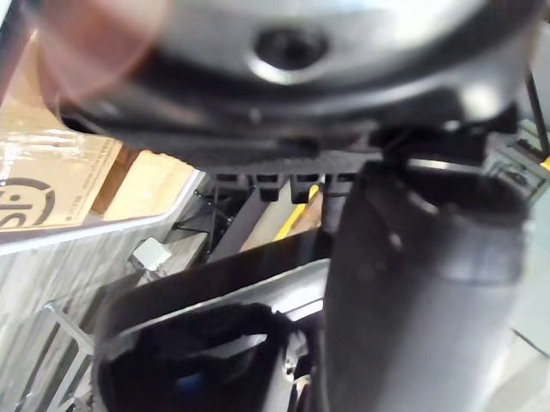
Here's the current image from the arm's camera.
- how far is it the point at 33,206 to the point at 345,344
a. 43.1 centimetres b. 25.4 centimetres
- a
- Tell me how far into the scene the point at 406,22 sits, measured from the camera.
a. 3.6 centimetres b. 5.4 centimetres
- a
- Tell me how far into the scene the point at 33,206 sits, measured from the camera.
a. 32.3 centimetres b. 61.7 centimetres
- a
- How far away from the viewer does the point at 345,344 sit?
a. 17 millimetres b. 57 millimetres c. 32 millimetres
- b
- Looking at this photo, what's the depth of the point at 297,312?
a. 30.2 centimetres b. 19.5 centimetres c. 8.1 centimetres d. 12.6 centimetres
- d
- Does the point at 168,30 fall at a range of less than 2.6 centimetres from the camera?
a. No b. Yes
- a
